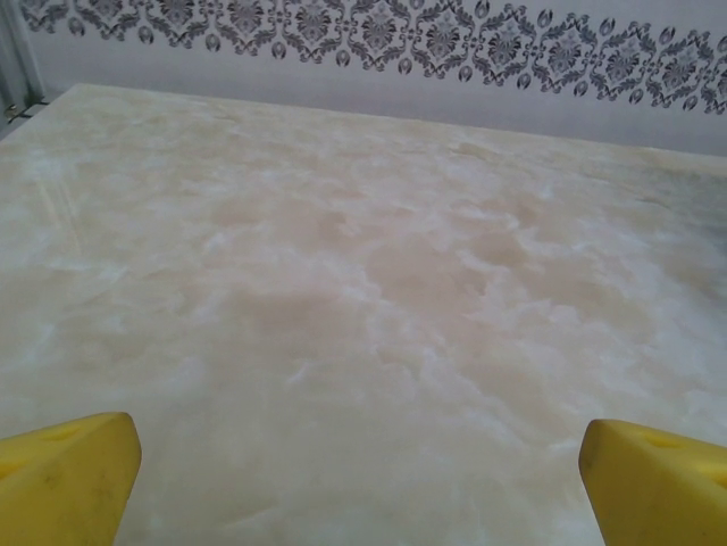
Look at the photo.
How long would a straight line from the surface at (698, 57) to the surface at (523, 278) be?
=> About 35 centimeters.
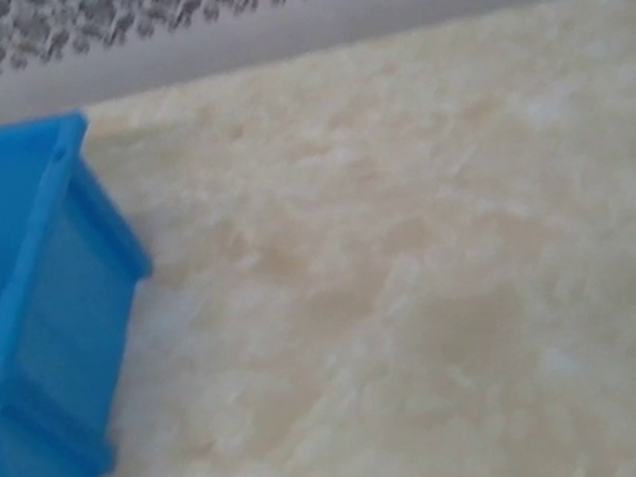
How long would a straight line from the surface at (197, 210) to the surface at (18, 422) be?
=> About 22 centimeters.
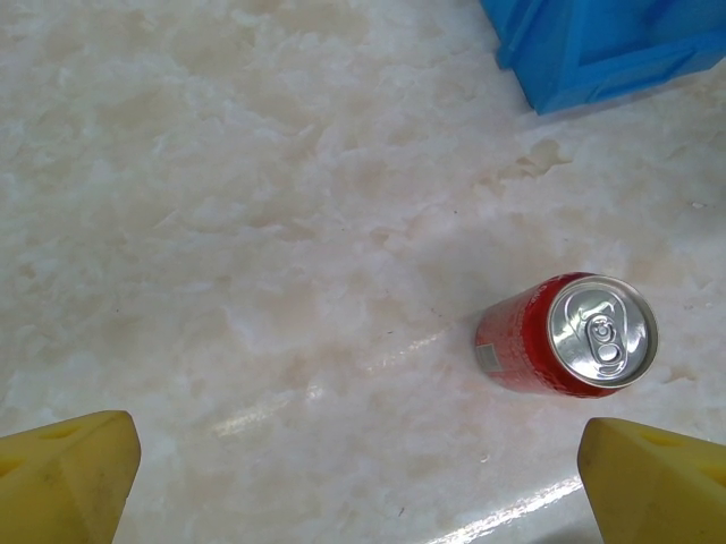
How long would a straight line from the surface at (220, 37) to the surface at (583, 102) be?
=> About 30 centimeters.
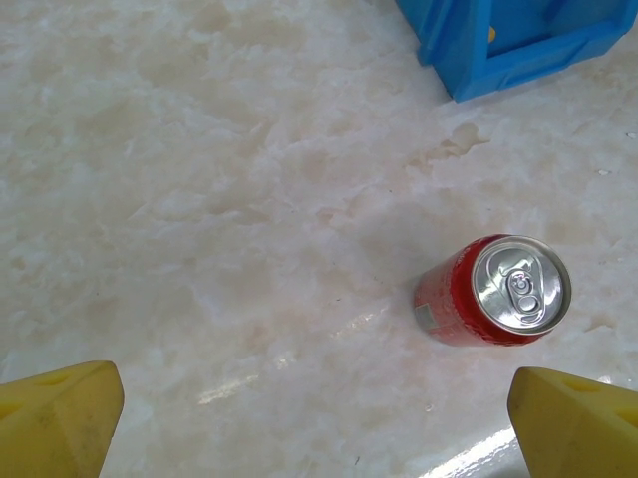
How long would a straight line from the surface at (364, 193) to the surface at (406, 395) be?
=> About 17 centimeters.
